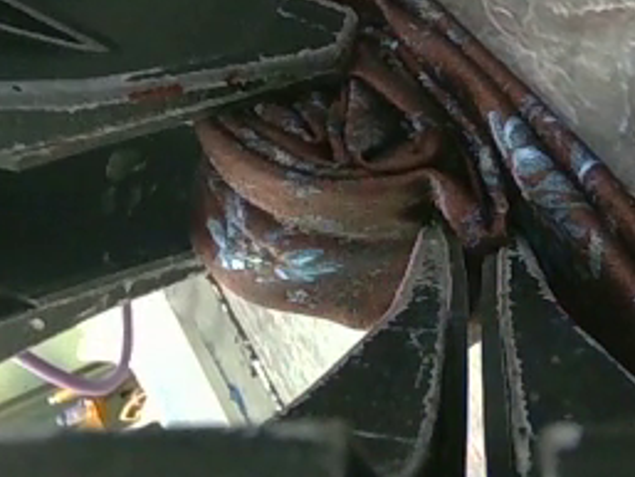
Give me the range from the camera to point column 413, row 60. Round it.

15cm

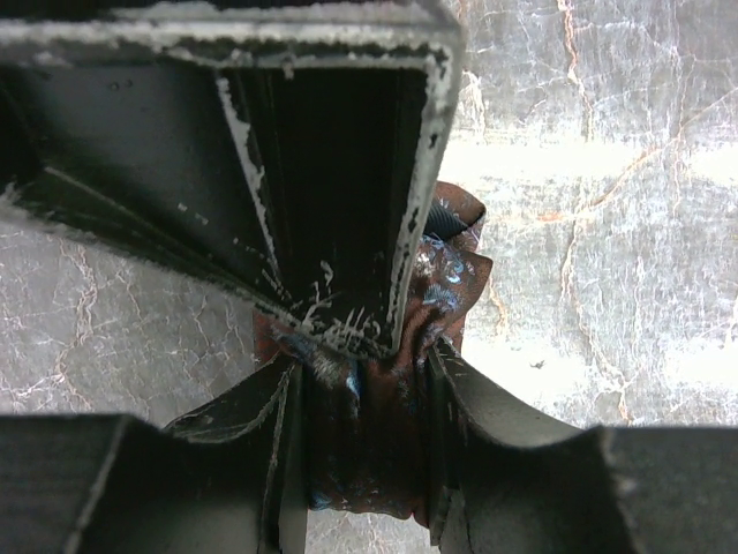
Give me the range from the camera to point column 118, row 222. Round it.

7cm

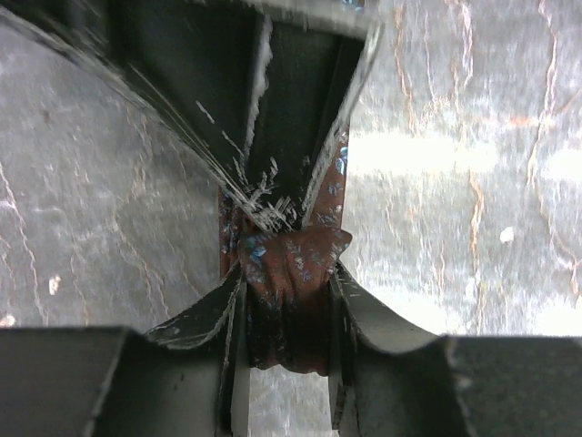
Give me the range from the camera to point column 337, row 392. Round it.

8cm

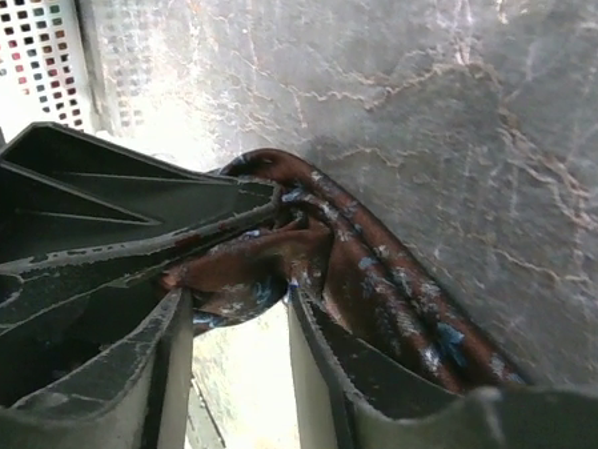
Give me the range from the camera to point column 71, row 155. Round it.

16cm

